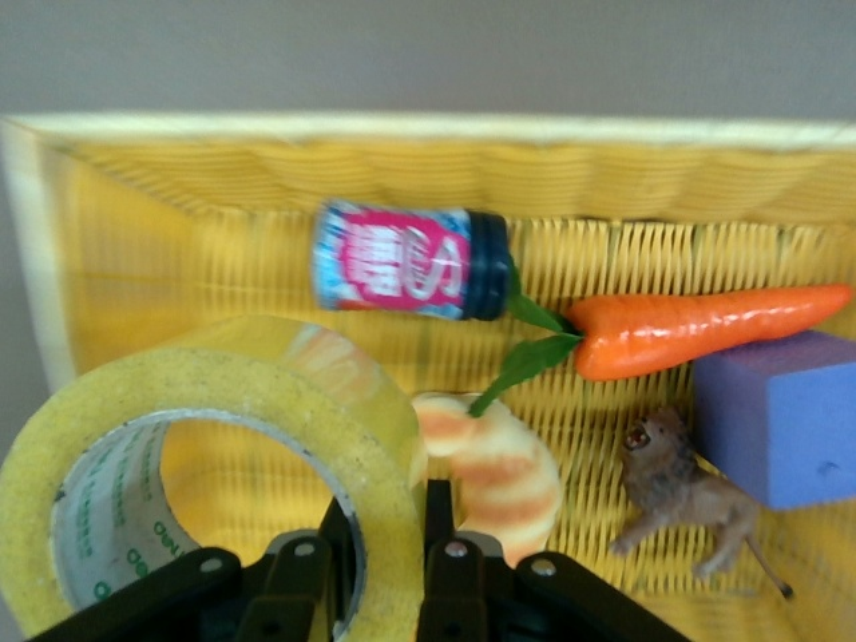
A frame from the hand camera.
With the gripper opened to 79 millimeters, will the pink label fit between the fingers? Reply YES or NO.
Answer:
YES
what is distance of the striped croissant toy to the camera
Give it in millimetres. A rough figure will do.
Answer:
245 millimeters
